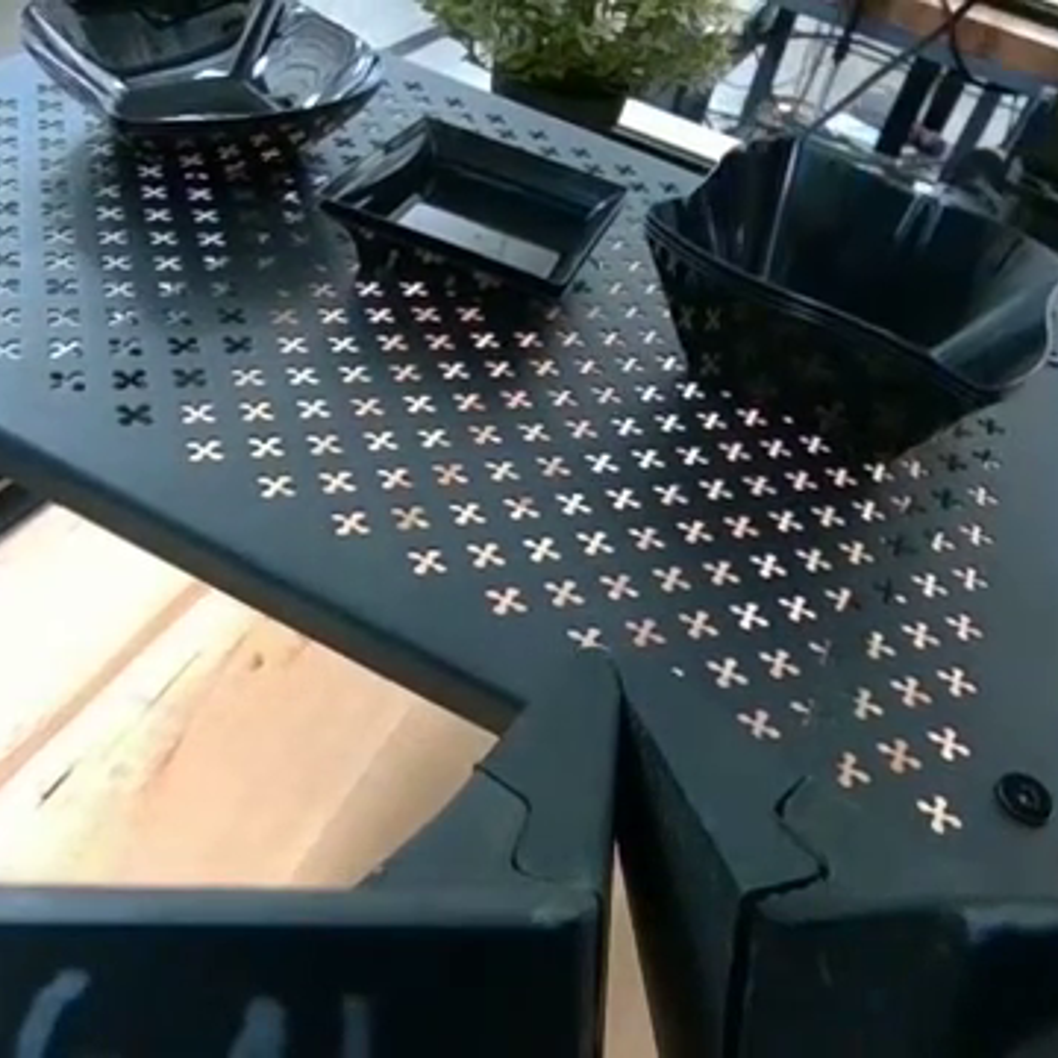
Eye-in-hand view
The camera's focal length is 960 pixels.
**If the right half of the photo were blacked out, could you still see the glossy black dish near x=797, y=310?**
no

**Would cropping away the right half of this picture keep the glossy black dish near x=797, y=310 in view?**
no

